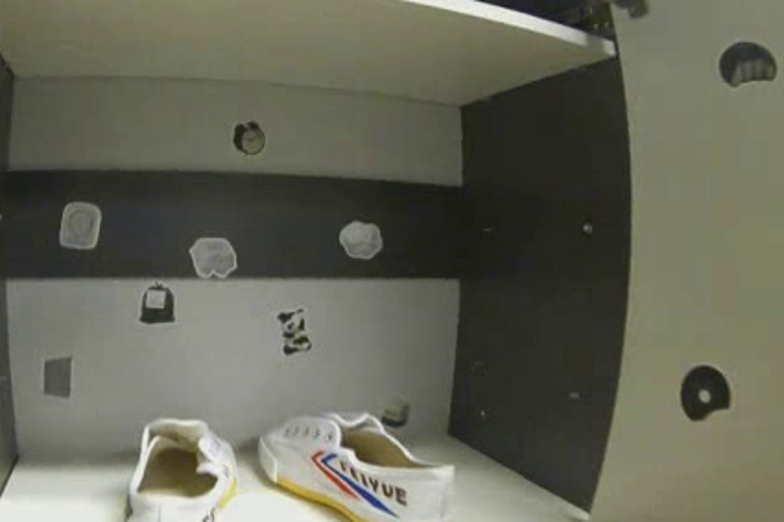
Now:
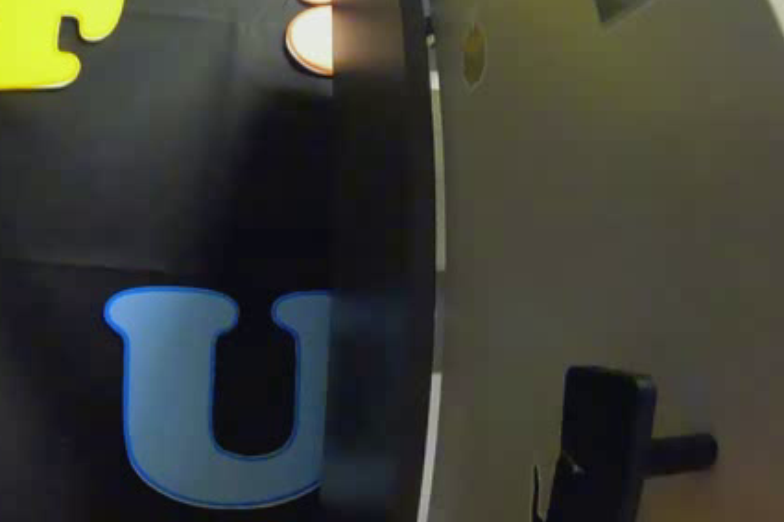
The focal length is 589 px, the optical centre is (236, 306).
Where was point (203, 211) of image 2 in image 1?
out of view
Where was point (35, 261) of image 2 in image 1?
out of view
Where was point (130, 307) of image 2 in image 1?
out of view
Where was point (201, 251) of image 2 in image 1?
out of view
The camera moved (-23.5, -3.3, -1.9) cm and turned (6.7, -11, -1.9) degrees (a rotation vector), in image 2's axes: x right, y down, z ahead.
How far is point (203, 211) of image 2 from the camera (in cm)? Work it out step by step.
In image 1: out of view, so can't triangulate
Depth: about 72.7 cm
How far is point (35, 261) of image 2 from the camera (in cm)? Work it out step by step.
In image 1: out of view, so can't triangulate
Depth: about 69.5 cm
